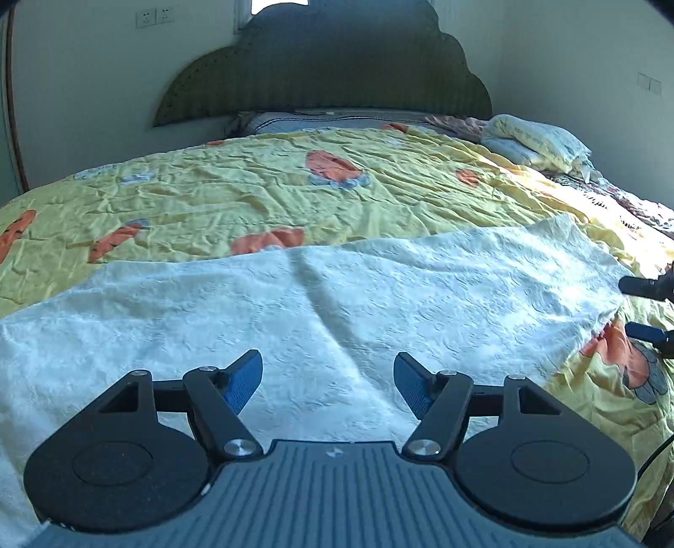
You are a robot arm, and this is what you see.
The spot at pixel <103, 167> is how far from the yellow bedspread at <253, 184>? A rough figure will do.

45 centimetres.

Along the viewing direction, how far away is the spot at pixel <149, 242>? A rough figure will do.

30 centimetres.

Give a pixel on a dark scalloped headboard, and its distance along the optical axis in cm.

<320, 72>, 126 centimetres

